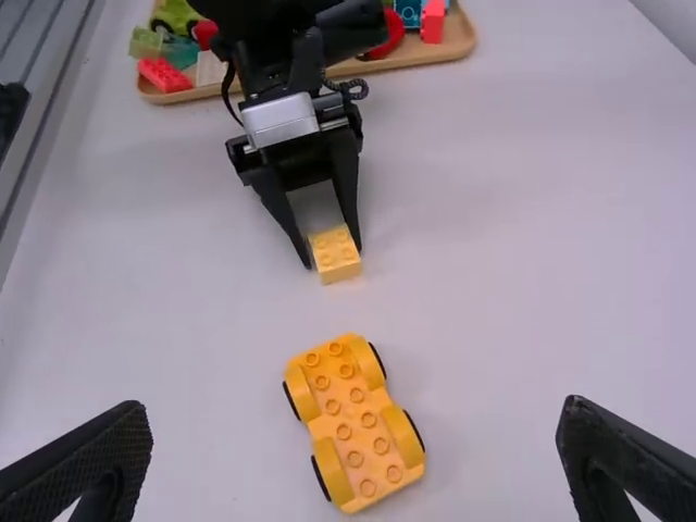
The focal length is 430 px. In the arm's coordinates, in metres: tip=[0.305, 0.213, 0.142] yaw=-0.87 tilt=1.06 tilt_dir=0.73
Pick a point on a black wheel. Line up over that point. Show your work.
Black wheel: at (315, 467)
Spot straight below the gripper: (370, 500)
Offset right in the picture ~ -0.029 m
Offset up in the picture ~ 0.017 m
Picture right, in the arm's axes = (cos(yaw), sin(yaw)) = (cos(-0.87), sin(-0.87)) = (0.645, -0.764)
Picture up, in the arm's axes = (-sin(yaw), cos(yaw)) = (0.764, 0.645)
Move = offset right * picture right + offset up * picture up = -0.029 * (0.645, -0.764) + 0.017 * (0.764, 0.645) = (-0.006, 0.033) m
Goal = tip + move = (0.305, 0.213) + (-0.006, 0.033) = (0.299, 0.246) m
Distance to move = sqrt((-0.006)**2 + 0.033**2) = 0.034 m
Lined up already (within 0.02 m)? 0.034 >= 0.02, so no
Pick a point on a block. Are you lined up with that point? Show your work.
Block: at (337, 256)
Spot straight below the gripper: (370, 500)
Offset right in the picture ~ -0.019 m
Offset up in the picture ~ 0.160 m
Picture right, in the arm's axes = (cos(yaw), sin(yaw)) = (cos(-0.87), sin(-0.87)) = (0.645, -0.764)
Picture up, in the arm's axes = (-sin(yaw), cos(yaw)) = (0.764, 0.645)
Move = offset right * picture right + offset up * picture up = -0.019 * (0.645, -0.764) + 0.160 * (0.764, 0.645) = (0.110, 0.118) m
Goal = tip + move = (0.305, 0.213) + (0.110, 0.118) = (0.415, 0.331) m
Distance to move = sqrt(0.110**2 + 0.118**2) = 0.161 m
Lined up (within 0.02 m)? 0.161 >= 0.02, so no
